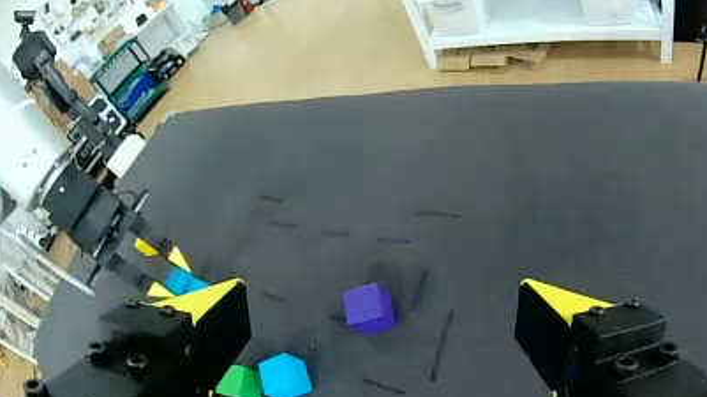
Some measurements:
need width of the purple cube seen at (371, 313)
35 millimeters.
